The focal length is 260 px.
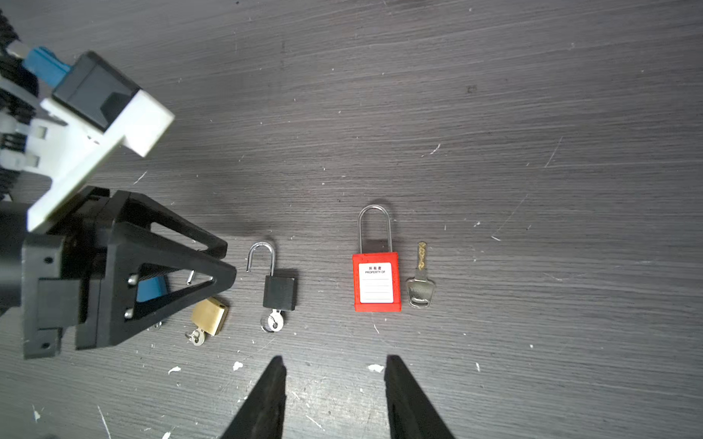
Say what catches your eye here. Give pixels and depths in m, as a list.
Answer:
- loose key (421, 286): 0.226 m
- red padlock (376, 286): 0.215 m

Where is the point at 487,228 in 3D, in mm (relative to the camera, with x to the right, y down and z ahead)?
(114, 7, 225)

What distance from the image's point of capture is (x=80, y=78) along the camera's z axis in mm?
121

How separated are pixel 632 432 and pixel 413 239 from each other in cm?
19.1

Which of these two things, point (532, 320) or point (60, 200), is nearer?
point (60, 200)

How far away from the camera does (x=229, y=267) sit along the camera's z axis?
0.191 m

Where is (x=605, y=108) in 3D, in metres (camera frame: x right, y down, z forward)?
(0.206, -0.084, 0.223)

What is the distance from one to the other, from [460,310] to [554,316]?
0.067 meters

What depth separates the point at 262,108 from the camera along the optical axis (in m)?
0.283

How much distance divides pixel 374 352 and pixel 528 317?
0.126 meters

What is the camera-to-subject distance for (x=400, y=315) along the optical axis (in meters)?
0.227

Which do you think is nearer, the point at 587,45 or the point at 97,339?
the point at 97,339

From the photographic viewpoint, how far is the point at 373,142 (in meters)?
0.254

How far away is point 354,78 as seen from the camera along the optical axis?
10.54 inches

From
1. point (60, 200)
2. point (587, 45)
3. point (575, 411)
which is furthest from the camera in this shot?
point (587, 45)

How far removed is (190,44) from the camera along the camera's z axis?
317mm

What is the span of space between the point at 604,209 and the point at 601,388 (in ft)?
0.407

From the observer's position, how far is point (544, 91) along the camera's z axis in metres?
0.233
